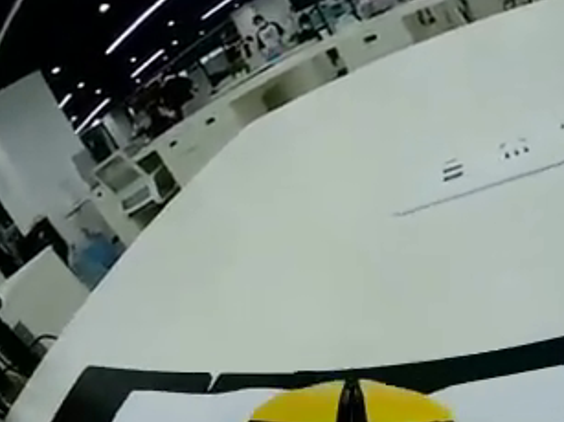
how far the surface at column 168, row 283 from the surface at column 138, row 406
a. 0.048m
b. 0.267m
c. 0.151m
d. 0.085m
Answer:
c
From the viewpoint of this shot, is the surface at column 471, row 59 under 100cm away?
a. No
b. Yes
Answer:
b
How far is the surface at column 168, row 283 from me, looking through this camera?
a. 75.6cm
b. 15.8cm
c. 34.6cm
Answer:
c
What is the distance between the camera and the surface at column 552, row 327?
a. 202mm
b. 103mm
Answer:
b
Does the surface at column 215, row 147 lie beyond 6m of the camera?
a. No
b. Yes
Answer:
a
